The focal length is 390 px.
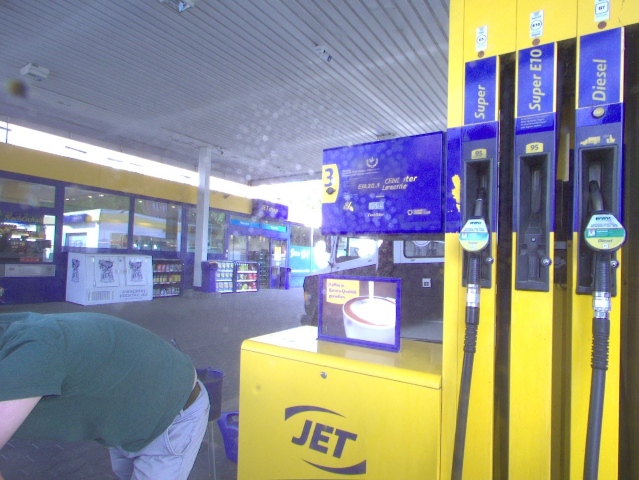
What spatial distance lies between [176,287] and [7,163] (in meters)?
5.13

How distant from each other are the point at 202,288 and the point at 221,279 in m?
1.37

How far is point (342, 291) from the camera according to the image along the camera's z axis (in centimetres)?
594

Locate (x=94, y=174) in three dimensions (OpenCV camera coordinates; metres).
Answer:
(-5.93, -1.66, 10.29)

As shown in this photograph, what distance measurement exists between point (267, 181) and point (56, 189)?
26.6ft

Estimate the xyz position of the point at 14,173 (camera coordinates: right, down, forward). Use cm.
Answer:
(-692, -145, 886)

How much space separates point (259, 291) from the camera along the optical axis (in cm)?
1514

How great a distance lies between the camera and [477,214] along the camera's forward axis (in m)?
1.33

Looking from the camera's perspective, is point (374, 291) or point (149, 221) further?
point (149, 221)

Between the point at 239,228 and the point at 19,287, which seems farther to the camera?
the point at 239,228

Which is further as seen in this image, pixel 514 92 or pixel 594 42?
pixel 514 92

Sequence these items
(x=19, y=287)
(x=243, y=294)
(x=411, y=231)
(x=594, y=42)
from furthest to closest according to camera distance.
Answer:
(x=243, y=294)
(x=19, y=287)
(x=411, y=231)
(x=594, y=42)

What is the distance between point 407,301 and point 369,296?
549 mm

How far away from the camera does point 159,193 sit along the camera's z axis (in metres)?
11.9

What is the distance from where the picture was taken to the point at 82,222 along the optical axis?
10542 mm

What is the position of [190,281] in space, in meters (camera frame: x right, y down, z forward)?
(-4.32, 1.32, 13.02)

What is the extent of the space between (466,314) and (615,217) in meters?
4.22

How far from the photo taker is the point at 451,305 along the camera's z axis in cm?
508

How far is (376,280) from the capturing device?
5326 mm

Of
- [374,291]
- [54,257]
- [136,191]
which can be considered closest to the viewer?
[374,291]

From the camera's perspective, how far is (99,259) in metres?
9.57

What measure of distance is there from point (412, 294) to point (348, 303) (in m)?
0.95

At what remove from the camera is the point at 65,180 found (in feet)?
31.8
